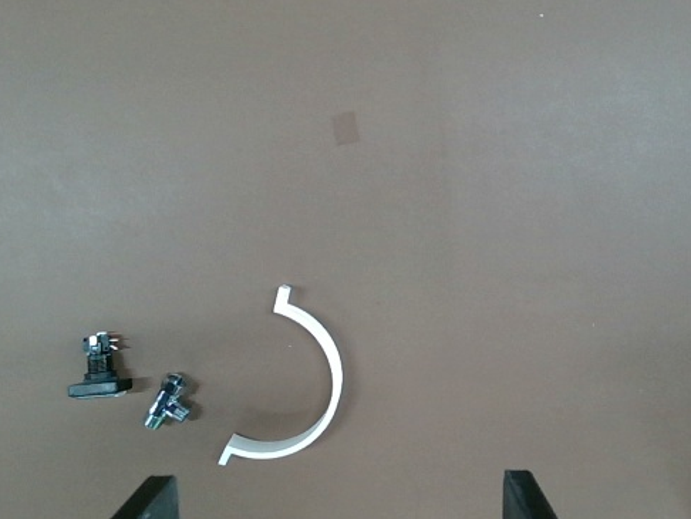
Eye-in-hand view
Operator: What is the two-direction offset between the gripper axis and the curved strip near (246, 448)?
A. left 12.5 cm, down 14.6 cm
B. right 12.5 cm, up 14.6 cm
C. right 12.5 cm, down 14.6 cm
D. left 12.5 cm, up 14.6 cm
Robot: A.
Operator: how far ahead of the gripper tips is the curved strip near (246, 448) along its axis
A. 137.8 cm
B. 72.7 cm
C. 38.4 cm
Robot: C.
